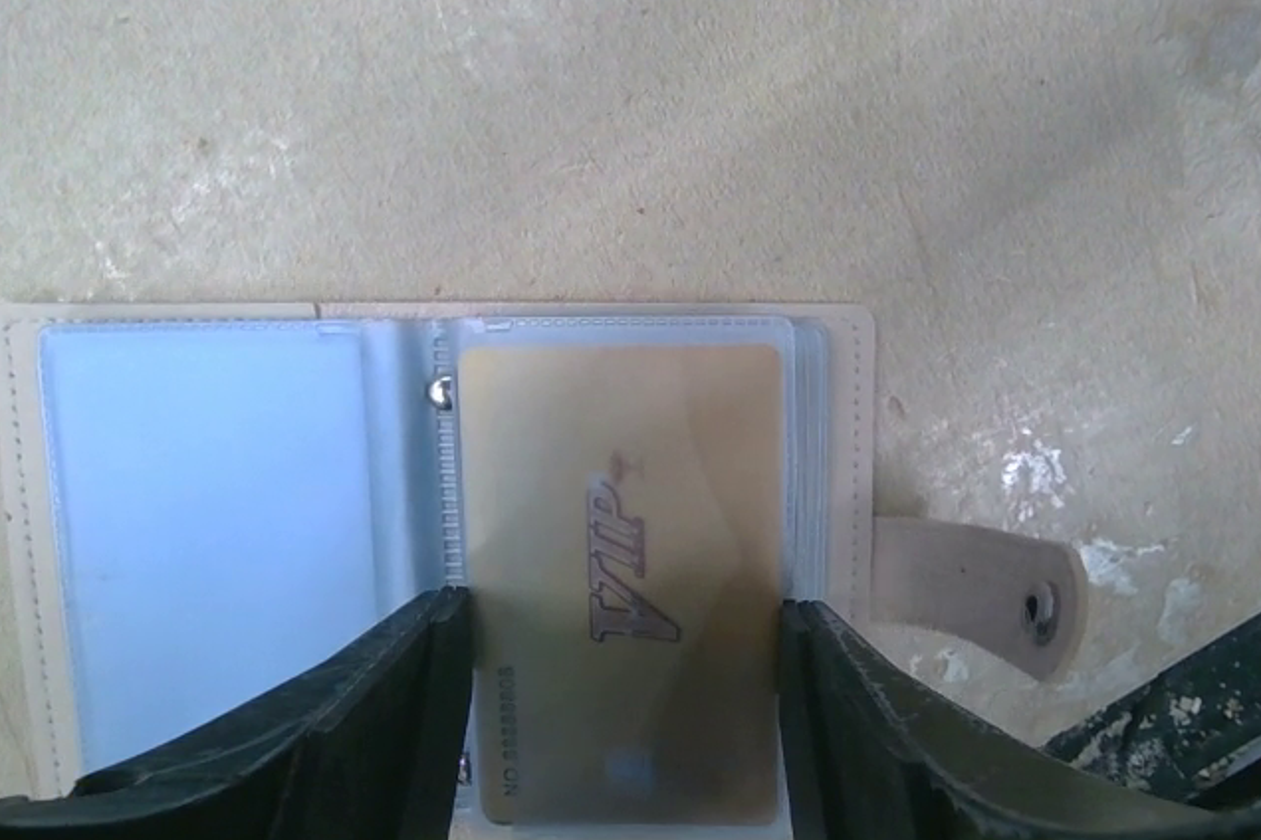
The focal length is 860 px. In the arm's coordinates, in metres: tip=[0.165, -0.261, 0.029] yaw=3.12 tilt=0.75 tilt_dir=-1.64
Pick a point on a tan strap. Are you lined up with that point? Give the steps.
Tan strap: at (980, 599)
Where the gripper would land if it went straight down: (629, 614)
Offset right in the image ≈ 0.062 m
Offset up in the image ≈ 0.002 m
Image right, in the arm's axes = (cos(yaw), sin(yaw)) = (cos(3.12), sin(3.12)) = (-1.000, 0.022)
Image up, in the arm's axes = (-sin(yaw), cos(yaw)) = (-0.022, -1.000)
Move = offset right × image right + offset up × image up = 0.062 × (-1.000, 0.022) + 0.002 × (-0.022, -1.000) = (-0.062, -0.001) m
New position = tip + move = (0.165, -0.261) + (-0.062, -0.001) = (0.103, -0.262) m
Distance to move = √((-0.062)² + (-0.001)²) = 0.062 m
Lined up (within 0.02 m)? 0.062 ≥ 0.02, so no
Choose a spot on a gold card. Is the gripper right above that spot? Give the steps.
Gold card: at (623, 531)
Where the gripper would land if it went straight down: (629, 614)
Offset right in the image ≈ -0.001 m
Offset up in the image ≈ 0.015 m
Image right, in the arm's axes = (cos(yaw), sin(yaw)) = (cos(3.12), sin(3.12)) = (-1.000, 0.022)
Image up, in the arm's axes = (-sin(yaw), cos(yaw)) = (-0.022, -1.000)
Move = offset right × image right + offset up × image up = -0.001 × (-1.000, 0.022) + 0.015 × (-0.022, -1.000) = (0.001, -0.015) m
New position = tip + move = (0.165, -0.261) + (0.001, -0.015) = (0.166, -0.276) m
Distance to move = √(0.001² + (-0.015)²) = 0.015 m
Lined up (within 0.02 m)? 0.015 < 0.02, so yes
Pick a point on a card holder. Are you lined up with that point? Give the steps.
Card holder: at (205, 492)
Where the gripper would land if it went straight down: (629, 614)
Offset right in the image ≈ -0.077 m
Offset up in the image ≈ 0.019 m
Image right, in the arm's axes = (cos(yaw), sin(yaw)) = (cos(3.12), sin(3.12)) = (-1.000, 0.022)
Image up, in the arm's axes = (-sin(yaw), cos(yaw)) = (-0.022, -1.000)
Move = offset right × image right + offset up × image up = -0.077 × (-1.000, 0.022) + 0.019 × (-0.022, -1.000) = (0.077, -0.021) m
New position = tip + move = (0.165, -0.261) + (0.077, -0.021) = (0.242, -0.282) m
Distance to move = √(0.077² + (-0.021)²) = 0.080 m
Lined up (within 0.02 m)? 0.080 ≥ 0.02, so no
